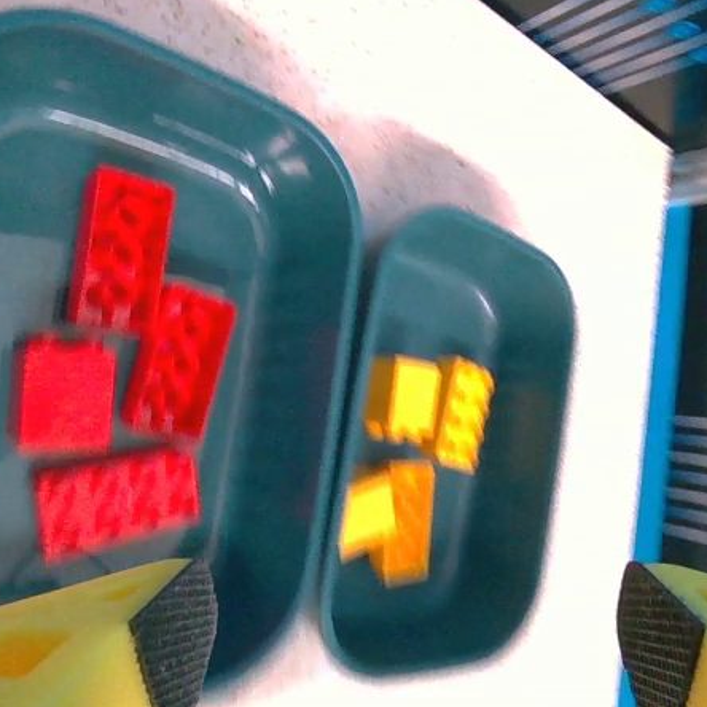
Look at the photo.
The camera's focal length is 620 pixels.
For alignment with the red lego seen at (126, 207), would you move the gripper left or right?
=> left
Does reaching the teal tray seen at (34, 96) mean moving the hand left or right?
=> left
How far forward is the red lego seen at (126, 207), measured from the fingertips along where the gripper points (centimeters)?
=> about 19.0 centimeters
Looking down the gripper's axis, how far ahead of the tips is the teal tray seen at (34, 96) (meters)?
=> about 0.197 meters
